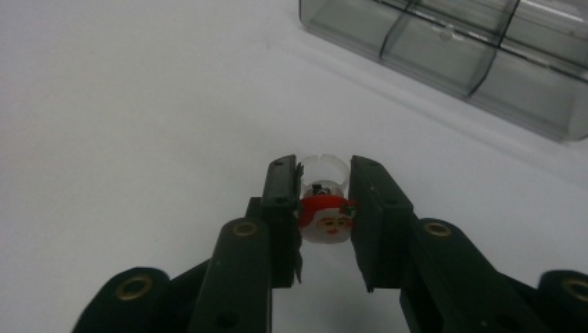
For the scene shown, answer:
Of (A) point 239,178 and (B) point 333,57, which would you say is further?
(B) point 333,57

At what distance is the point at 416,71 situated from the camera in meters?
0.19

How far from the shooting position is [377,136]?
0.18m

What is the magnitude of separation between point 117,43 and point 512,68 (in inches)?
9.60

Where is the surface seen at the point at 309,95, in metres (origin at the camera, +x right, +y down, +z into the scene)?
(0.010, -0.045, 0.192)

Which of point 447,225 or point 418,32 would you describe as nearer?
point 447,225

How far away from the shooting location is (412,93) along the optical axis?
0.19m

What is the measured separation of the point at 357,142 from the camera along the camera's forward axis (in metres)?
0.18

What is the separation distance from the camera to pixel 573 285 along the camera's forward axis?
0.06 m

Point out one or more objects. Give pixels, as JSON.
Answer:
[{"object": "small santa-face ring", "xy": [323, 215]}]

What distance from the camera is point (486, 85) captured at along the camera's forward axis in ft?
0.56

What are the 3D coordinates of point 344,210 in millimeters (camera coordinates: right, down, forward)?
(15, 13, 88)

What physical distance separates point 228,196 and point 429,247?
117 millimetres

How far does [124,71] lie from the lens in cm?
19.8

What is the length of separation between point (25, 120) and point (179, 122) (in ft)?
0.31

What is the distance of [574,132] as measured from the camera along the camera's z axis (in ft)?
0.54

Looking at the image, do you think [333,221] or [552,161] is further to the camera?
[552,161]

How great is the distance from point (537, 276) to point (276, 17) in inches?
8.82
